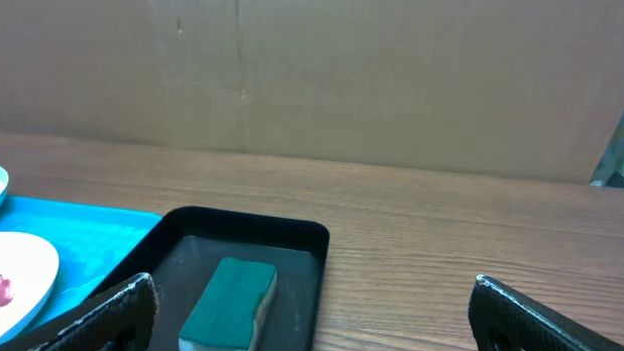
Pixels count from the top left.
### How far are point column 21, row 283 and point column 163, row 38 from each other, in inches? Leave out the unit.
16.2

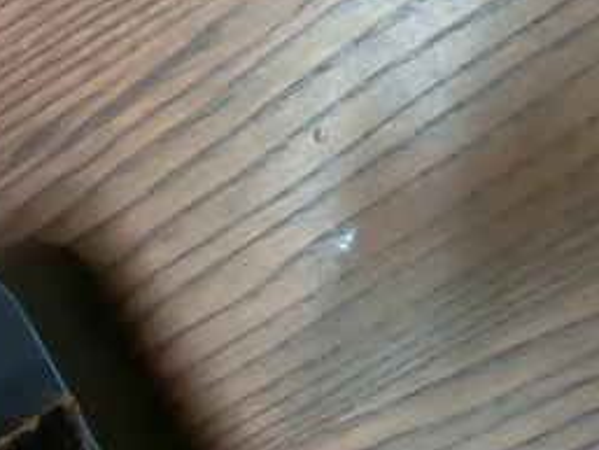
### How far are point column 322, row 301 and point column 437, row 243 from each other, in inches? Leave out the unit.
1.5

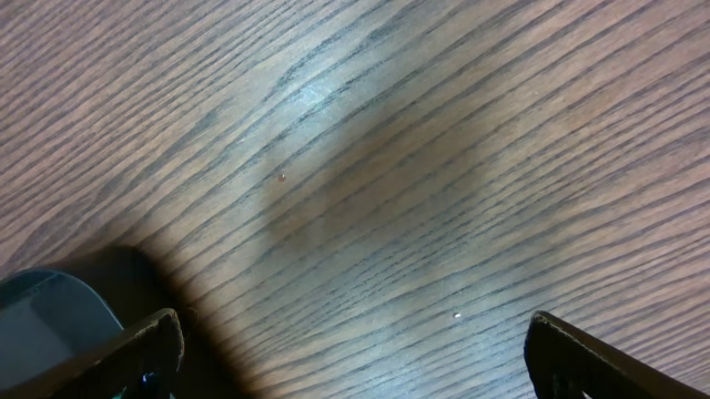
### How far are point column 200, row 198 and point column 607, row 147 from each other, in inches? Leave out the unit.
7.4

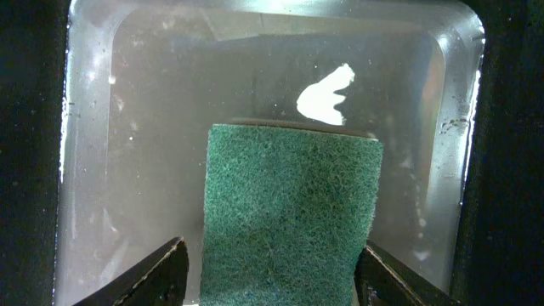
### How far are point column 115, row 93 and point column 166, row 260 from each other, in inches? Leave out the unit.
3.2

